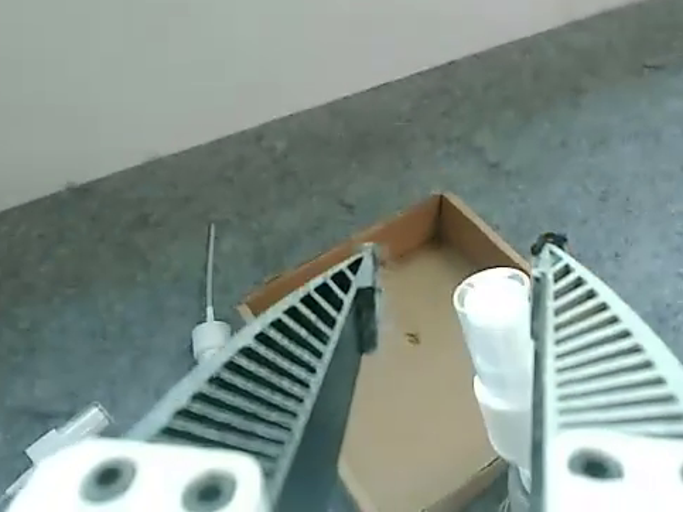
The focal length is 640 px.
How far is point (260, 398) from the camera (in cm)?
9.4
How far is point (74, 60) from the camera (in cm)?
44.2
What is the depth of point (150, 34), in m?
0.453
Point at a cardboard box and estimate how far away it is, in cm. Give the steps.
Location: (417, 454)
Edge pixels: (353, 237), (497, 476)
Size in pixels = sqrt((497 - 353)**2 + (476 - 237)**2) = 279 px
Actual size ~ 15.8 cm
Depth = focal length * actual size / size in pixels = 640 * 15.8 / 279 = 36.2 cm
